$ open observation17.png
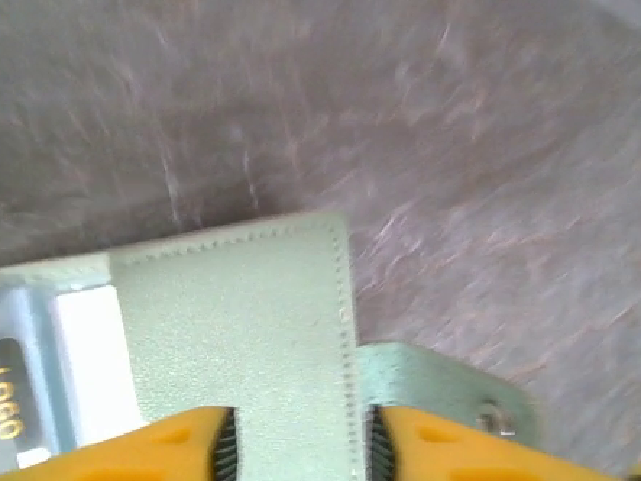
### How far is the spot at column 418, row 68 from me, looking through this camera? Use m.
The range from the camera to the spot at column 418, row 68 is 0.173m.

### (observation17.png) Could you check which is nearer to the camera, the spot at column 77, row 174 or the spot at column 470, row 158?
Looking at the spot at column 77, row 174 and the spot at column 470, row 158, what sits nearer the lens is the spot at column 77, row 174.

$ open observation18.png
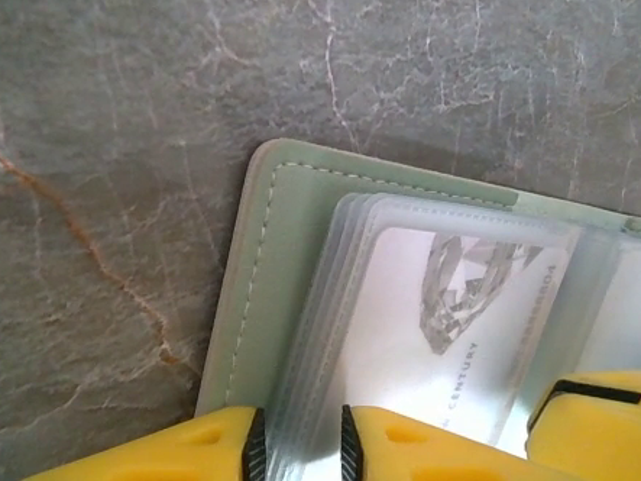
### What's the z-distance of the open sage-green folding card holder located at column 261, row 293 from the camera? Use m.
The z-distance from the camera to the open sage-green folding card holder located at column 261, row 293 is 0.087m.

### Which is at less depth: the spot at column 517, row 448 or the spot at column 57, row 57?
Of the spot at column 517, row 448 and the spot at column 57, row 57, the camera is closer to the spot at column 57, row 57.

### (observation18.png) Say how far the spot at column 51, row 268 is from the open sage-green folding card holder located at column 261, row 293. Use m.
In the real scene, the spot at column 51, row 268 and the open sage-green folding card holder located at column 261, row 293 are separated by 0.030m, point to point.

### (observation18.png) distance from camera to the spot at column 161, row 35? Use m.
The z-distance from the camera to the spot at column 161, row 35 is 0.071m.

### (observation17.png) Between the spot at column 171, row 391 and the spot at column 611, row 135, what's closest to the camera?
When the spot at column 171, row 391 and the spot at column 611, row 135 are compared by distance to the camera, the closer is the spot at column 171, row 391.

